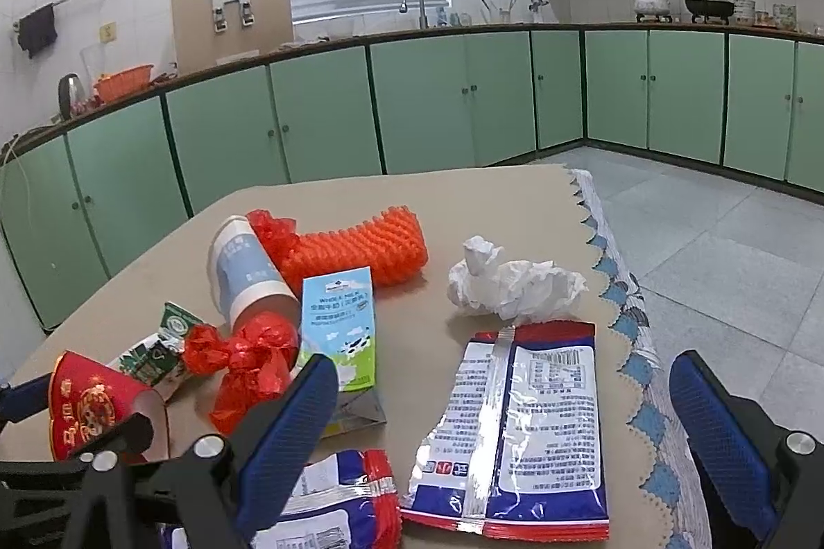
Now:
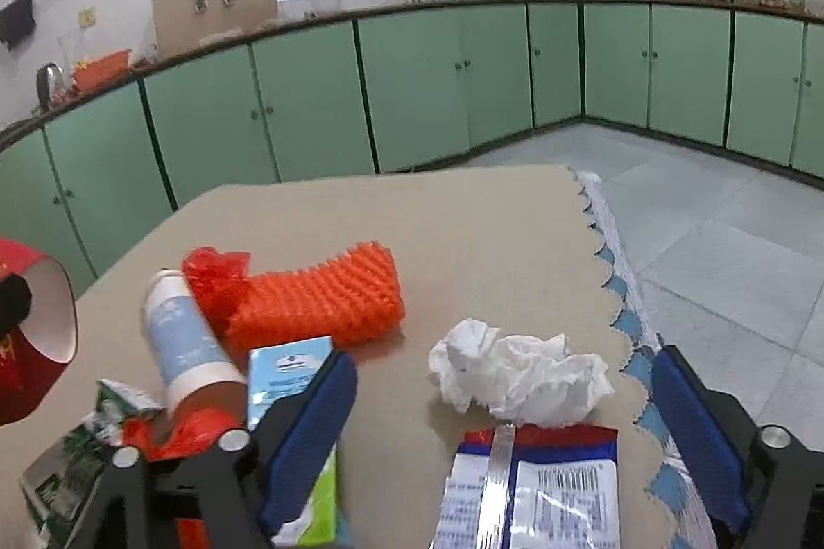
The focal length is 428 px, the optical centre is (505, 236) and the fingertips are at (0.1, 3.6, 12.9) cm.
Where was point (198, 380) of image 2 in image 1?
[261, 292]
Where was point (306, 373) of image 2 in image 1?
[351, 294]
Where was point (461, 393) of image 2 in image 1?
[473, 296]
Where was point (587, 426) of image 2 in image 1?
[571, 322]
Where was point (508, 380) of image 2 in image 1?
[509, 284]
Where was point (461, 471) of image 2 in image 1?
[472, 352]
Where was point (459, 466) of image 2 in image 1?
[470, 351]
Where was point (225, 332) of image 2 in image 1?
[280, 266]
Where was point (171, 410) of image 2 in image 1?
[234, 318]
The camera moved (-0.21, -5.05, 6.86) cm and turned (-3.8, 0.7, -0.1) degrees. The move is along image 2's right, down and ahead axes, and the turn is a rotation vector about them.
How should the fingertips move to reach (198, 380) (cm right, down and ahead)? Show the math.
Same point in image 1: (261, 292)
Lens distortion: too large to triangulate
Depth by eye: about 15.5 cm
Right of the camera: about -14.5 cm
Down from the camera: about 6.9 cm
From the fingertips = (right, down, depth) - fingertips = (-14.5, 6.9, 15.5) - (0.1, 3.6, 12.9) = (-14.6, 3.3, 2.6) cm
Would closing now pinch that exact spot? no
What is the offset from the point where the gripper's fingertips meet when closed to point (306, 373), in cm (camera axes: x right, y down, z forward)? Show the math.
Same point in image 1: (351, 294)
Lens distortion: too large to triangulate
Depth by eye: about 18.8 cm
Right of the camera: about -9.9 cm
Down from the camera: about 6.9 cm
From the fingertips = (right, down, depth) - fingertips = (-9.9, 6.9, 18.8) - (0.1, 3.6, 12.9) = (-10.0, 3.3, 5.9) cm
Would closing now pinch that exact spot? no
